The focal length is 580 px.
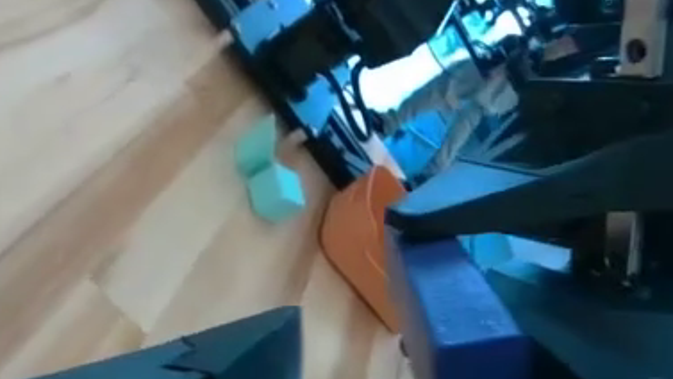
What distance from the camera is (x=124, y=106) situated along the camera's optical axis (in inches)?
14.78

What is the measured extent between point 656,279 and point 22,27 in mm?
340

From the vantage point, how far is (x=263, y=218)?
44.6 cm

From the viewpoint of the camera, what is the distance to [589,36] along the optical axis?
188 millimetres

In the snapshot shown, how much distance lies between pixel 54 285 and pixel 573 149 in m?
0.236

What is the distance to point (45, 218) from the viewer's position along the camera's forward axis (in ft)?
0.941

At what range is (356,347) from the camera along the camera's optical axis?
0.472 m

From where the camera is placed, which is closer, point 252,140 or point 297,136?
point 252,140

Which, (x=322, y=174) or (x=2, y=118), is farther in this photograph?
(x=322, y=174)

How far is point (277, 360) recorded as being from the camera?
3.35 inches

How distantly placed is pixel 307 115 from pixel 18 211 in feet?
1.017

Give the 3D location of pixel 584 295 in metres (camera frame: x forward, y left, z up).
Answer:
(0.161, -0.071, -0.030)

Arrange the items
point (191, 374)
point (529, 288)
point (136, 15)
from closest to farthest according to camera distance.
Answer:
point (191, 374), point (529, 288), point (136, 15)

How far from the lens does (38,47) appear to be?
33.8 centimetres

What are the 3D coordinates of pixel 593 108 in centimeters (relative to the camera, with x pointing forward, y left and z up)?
(15.7, -7.0, 2.2)

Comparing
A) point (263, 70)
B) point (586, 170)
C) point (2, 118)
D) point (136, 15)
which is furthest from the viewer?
point (263, 70)

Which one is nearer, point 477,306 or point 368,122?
point 477,306

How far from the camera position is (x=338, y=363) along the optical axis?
439 mm

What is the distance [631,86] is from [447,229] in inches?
2.43

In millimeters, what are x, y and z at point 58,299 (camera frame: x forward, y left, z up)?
(271, 131, -52)

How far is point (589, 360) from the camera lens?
0.256 ft

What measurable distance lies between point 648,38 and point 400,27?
35.9 centimetres

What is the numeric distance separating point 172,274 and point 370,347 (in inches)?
8.49
